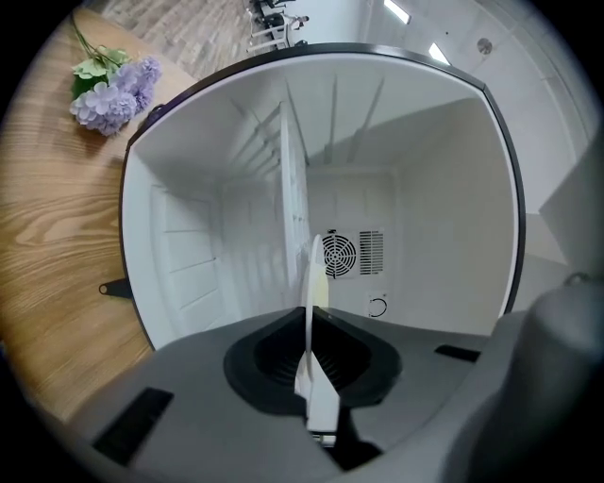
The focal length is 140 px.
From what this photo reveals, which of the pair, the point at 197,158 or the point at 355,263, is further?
the point at 355,263

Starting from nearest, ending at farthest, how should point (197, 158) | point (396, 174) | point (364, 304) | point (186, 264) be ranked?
point (197, 158)
point (186, 264)
point (396, 174)
point (364, 304)

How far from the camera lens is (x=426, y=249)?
179 mm

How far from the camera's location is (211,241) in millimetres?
257

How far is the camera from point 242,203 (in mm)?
272

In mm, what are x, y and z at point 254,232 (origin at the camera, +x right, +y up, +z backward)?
(-100, 15, -276)

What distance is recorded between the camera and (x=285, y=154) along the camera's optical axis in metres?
0.109

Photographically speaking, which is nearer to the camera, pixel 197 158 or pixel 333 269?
pixel 197 158

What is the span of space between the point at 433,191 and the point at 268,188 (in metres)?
0.273

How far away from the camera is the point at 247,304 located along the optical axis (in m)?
0.295

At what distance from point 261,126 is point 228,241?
0.232 m

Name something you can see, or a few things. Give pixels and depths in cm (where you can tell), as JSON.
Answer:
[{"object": "round fan grille", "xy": [338, 253], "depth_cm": 26.5}, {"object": "white plate", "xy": [313, 269]}]

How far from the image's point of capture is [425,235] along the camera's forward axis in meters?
0.179

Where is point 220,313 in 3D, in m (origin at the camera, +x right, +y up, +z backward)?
(-0.182, -0.160, -0.262)

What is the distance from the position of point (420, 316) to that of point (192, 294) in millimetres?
387

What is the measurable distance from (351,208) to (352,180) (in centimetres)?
5.3

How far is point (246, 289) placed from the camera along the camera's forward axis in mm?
290

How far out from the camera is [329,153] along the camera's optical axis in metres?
0.198
